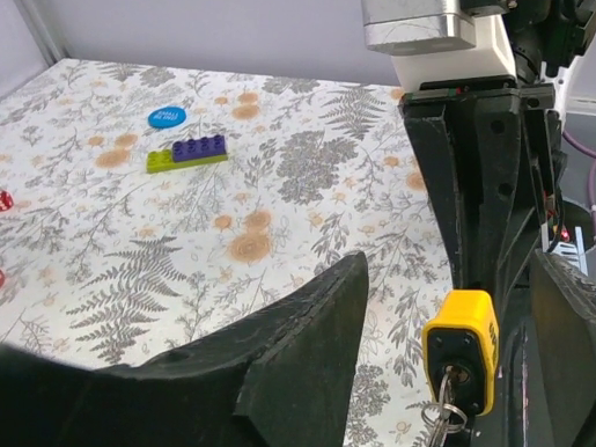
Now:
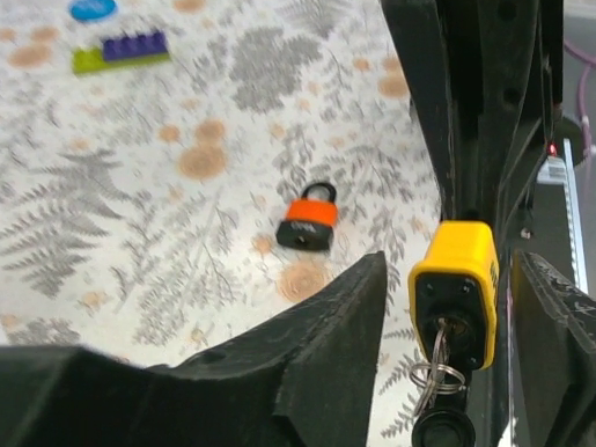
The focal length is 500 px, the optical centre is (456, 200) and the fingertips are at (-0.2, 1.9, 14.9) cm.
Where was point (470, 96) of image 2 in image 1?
[473, 190]
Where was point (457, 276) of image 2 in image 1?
[460, 331]
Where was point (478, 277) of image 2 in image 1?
[477, 332]
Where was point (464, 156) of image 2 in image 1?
[471, 238]
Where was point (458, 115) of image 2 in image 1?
[464, 204]
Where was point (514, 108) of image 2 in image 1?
[507, 198]
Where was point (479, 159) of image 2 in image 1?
[481, 239]
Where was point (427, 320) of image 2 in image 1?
[436, 368]
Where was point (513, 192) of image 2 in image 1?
[514, 268]
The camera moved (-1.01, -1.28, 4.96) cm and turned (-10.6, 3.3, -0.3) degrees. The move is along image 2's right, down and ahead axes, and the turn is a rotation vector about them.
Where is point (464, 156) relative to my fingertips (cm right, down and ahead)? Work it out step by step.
Match in image 1: (471, 238)
Lens distortion: small
Corrected for the turn = (471, 238) rotated by (10.6, -3.3, 0.3) degrees = (442, 145)
Parallax in x = 442 - 464 = -22 px
Pixels from centre = 442 - 456 = -14 px
Depth = (focal length * move right - pixels from centre * move ahead) / parallax = (500 * (-1.01) - (-14) * 4.96) / (-22) = (-505 - (-69.44)) / (-22) = -435.56 / (-22) = 19.8 cm
Right of the camera = (x - centre x) * depth / focal length = (464 - 456) * 19.8 / 500 = 0.3 cm
Down from the camera = (y - centre y) * depth / focal length = (156 - 200) * 19.8 / 500 = -1.7 cm
Offset = (right, down, depth) - fingertips = (0.3, -1.7, 19.8) - (-0.2, 1.9, 14.9) = (0.5, -3.6, 4.9) cm
Would closing now pinch that exact spot? no
